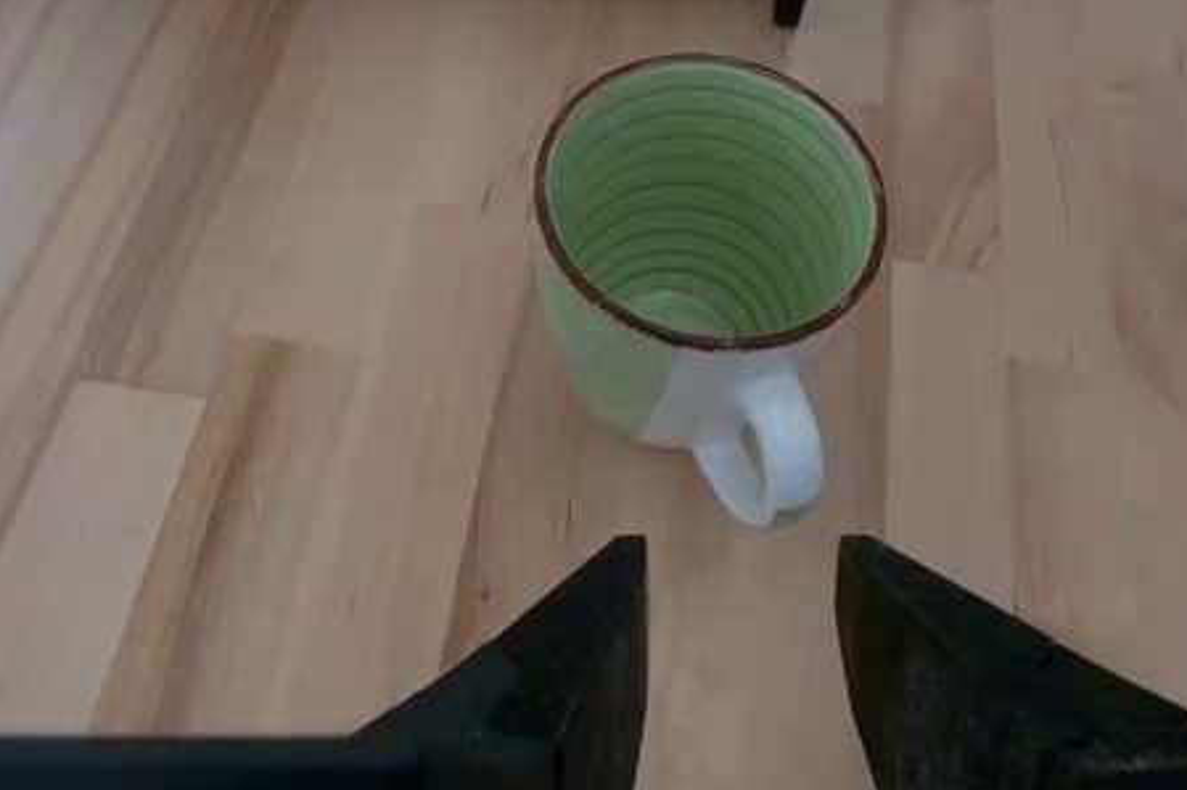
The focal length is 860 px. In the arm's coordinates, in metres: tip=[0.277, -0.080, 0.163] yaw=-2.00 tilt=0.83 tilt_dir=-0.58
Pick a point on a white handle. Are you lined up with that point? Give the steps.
White handle: at (767, 503)
Where the gripper would land if lowered vertically: (625, 746)
Offset right in the image ≈ 0.028 m
Offset up in the image ≈ 0.050 m
Image right, in the arm's axes = (cos(yaw), sin(yaw)) = (cos(-2.00), sin(-2.00)) = (-0.416, -0.909)
Image up, in the arm's axes = (-sin(yaw), cos(yaw)) = (0.909, -0.416)
Move = offset right × image right + offset up × image up = 0.028 × (-0.416, -0.909) + 0.050 × (0.909, -0.416) = (0.034, -0.046) m
Target = tip + move = (0.277, -0.080) + (0.034, -0.046) = (0.311, -0.126) m
Length of the move = √(0.034² + (-0.046)²) = 0.057 m
Lined up (within 0.02 m)? 0.057 ≥ 0.02, so no
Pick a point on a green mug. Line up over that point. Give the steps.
Green mug: at (709, 186)
Where the gripper would land if lowered vertically: (625, 746)
Offset right in the image ≈ 0.013 m
Offset up in the image ≈ 0.145 m
Image right, in the arm's axes = (cos(yaw), sin(yaw)) = (cos(-2.00), sin(-2.00)) = (-0.416, -0.909)
Image up, in the arm's axes = (-sin(yaw), cos(yaw)) = (0.909, -0.416)
Move = offset right × image right + offset up × image up = 0.013 × (-0.416, -0.909) + 0.145 × (0.909, -0.416) = (0.126, -0.072) m
Target = tip + move = (0.277, -0.080) + (0.126, -0.072) = (0.403, -0.152) m
Length of the move = √(0.126² + (-0.072)²) = 0.145 m
Lined up to begin with (within 0.02 m)? 0.145 ≥ 0.02, so no
